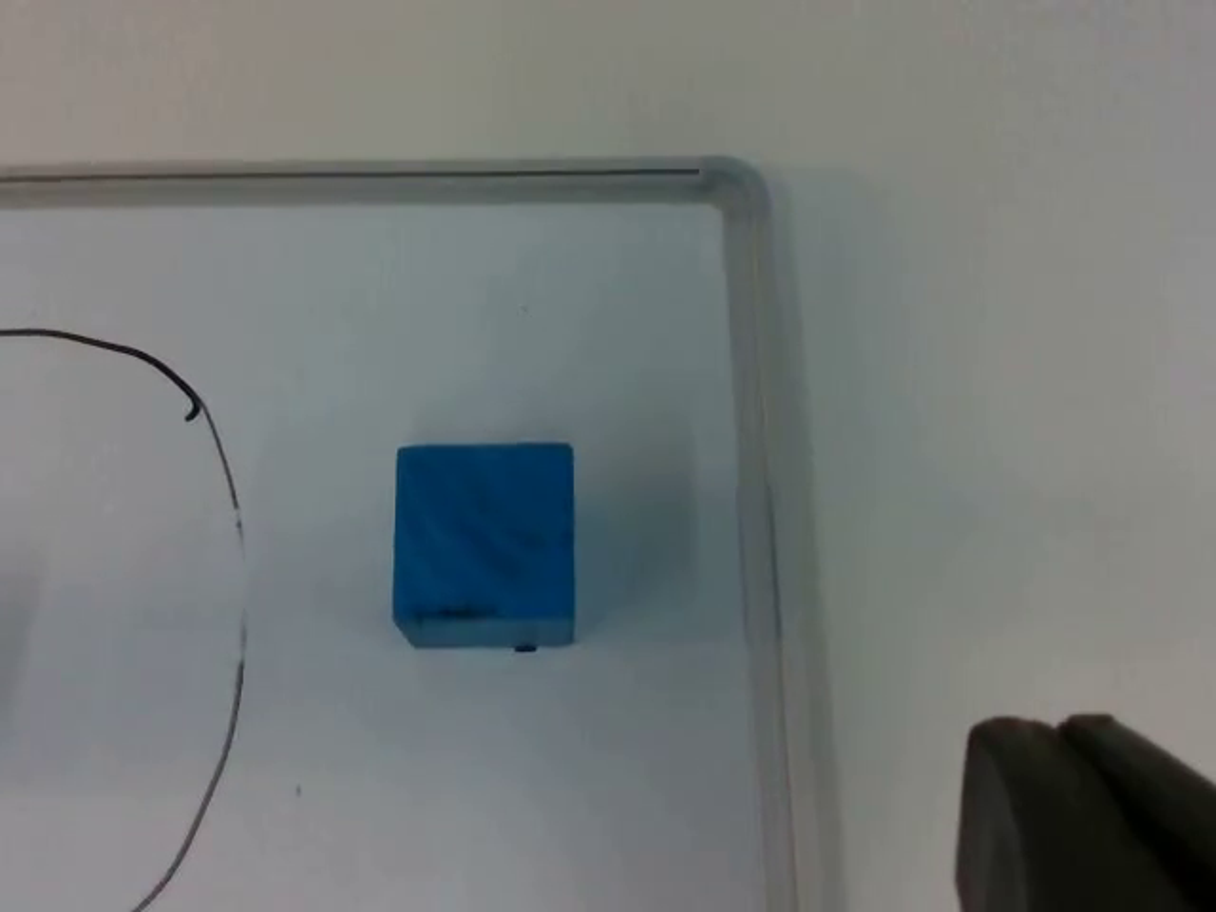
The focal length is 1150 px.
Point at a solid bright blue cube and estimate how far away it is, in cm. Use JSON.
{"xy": [483, 550], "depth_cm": 31.5}
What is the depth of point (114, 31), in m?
0.43
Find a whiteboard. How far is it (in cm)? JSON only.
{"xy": [580, 778], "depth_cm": 34.7}
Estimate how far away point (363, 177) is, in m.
0.41
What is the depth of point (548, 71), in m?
0.43
